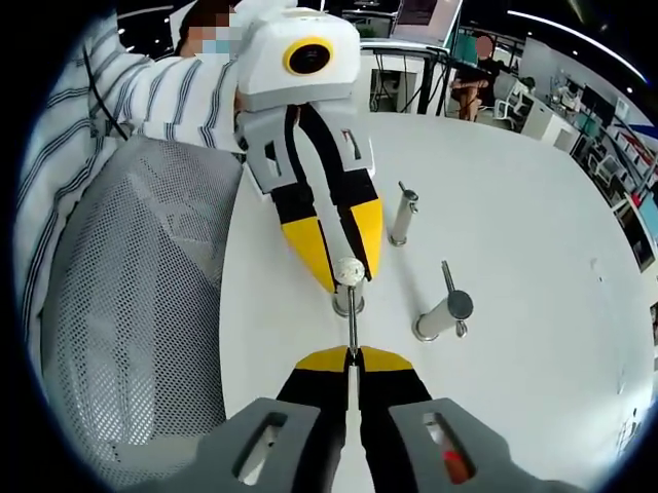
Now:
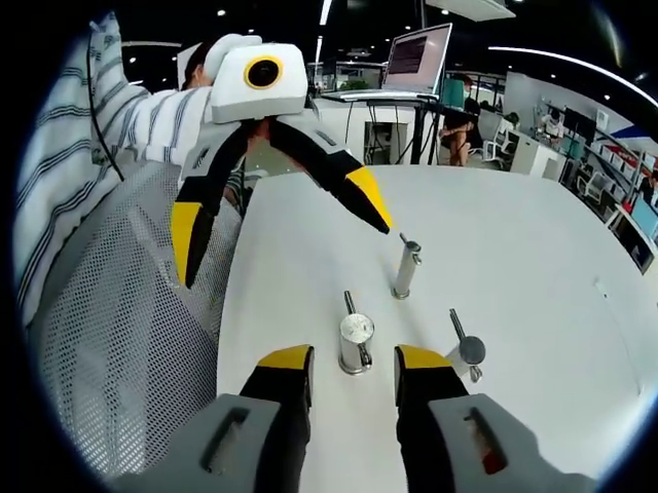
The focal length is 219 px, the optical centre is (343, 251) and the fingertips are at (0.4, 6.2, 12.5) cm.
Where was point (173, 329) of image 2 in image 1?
[177, 280]
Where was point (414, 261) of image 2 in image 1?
[411, 210]
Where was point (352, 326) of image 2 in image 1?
[344, 269]
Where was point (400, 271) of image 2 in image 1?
[397, 219]
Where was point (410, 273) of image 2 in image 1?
[407, 221]
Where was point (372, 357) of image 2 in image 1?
[365, 301]
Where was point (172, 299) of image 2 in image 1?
[175, 251]
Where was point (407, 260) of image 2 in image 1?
[404, 208]
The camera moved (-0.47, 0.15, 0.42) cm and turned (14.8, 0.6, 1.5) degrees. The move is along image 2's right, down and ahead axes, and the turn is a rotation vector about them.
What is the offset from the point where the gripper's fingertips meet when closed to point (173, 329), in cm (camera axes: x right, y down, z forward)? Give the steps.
Same point in image 1: (177, 280)
Lens distortion: too large to triangulate
Depth by eye ≈ 15.6 cm
Right of the camera ≈ -16.8 cm
Down from the camera ≈ 7.7 cm
From the fingertips = (right, down, depth) - fingertips = (-16.8, 7.7, 15.6) - (0.4, 6.2, 12.5) = (-17.2, 1.5, 3.1) cm
If I closed now, would that point be between the fingertips? no
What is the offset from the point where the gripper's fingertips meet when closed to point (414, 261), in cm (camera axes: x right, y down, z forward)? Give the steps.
Same point in image 1: (411, 210)
Lens distortion: small
With the camera's turn undone = (411, 210) rotated by (-14.8, -0.6, -1.5) degrees = (407, 265)
Parallax in x = 407 - 414 = -7 px, too small to triangulate
Depth by eye ≈ 16.7 cm
Right of the camera ≈ 5.7 cm
Down from the camera ≈ 0.8 cm
From the fingertips = (right, down, depth) - fingertips = (5.7, 0.8, 16.7) - (0.4, 6.2, 12.5) = (5.3, -5.4, 4.2) cm
If I closed now, would that point be between the fingertips? no
